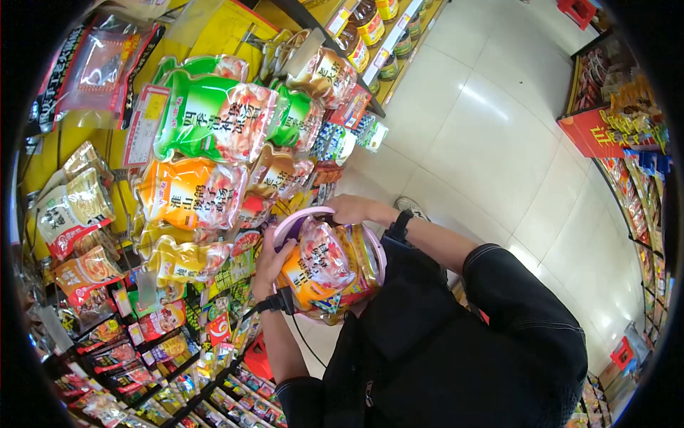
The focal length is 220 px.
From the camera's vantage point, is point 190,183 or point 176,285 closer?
point 190,183

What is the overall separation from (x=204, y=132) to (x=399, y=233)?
1.272 feet

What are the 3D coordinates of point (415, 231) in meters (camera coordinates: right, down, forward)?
(0.132, 0.016, 0.392)

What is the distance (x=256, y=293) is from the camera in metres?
0.450

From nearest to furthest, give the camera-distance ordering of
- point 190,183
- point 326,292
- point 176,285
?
1. point 190,183
2. point 326,292
3. point 176,285

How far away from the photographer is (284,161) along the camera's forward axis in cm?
47.4

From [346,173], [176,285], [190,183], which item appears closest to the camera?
[190,183]

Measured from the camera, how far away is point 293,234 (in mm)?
580

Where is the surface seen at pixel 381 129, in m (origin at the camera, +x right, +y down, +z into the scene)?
(0.186, -0.460, 1.013)

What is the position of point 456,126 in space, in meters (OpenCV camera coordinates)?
(0.673, -0.575, 1.102)

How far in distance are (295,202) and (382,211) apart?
1.455 feet

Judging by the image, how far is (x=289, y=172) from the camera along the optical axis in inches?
19.58

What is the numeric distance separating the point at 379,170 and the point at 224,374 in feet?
7.152

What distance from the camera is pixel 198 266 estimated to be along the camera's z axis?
360 mm

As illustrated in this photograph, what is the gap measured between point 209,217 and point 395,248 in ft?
1.268

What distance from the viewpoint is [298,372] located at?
37.5 centimetres

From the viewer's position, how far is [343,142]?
2.448ft

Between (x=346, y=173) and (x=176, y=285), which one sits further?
(x=346, y=173)

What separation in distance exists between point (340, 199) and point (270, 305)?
0.920 feet

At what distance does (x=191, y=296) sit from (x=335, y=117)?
96.1cm

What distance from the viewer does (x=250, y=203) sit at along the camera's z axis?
53.2cm

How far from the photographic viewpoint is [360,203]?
47.3 centimetres
